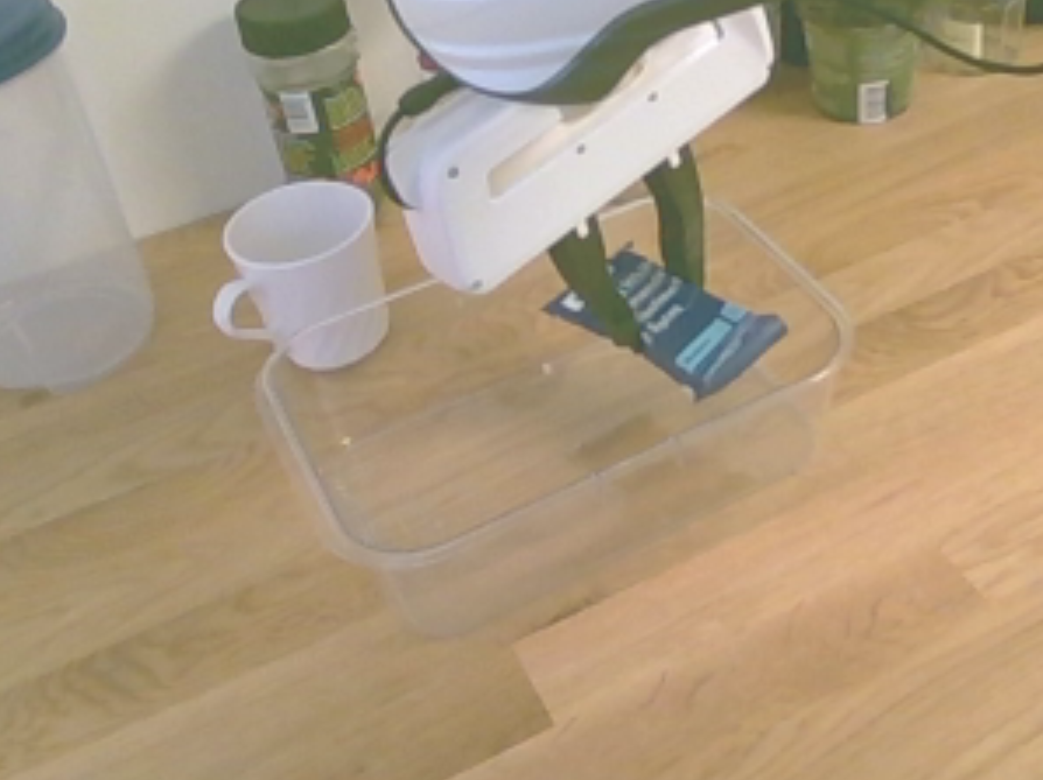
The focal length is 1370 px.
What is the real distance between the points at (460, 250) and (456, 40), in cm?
17.1
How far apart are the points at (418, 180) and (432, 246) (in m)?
0.034
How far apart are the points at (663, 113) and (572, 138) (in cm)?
5.1
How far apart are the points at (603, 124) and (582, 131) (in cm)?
1.1
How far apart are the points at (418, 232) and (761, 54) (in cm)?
18.9
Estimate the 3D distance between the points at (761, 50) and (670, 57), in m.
0.056
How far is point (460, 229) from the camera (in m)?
0.579
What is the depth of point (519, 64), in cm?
42.5
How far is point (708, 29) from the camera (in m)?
0.641
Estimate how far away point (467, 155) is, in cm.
56.7
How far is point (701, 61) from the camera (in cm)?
64.2
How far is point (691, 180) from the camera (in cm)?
67.5
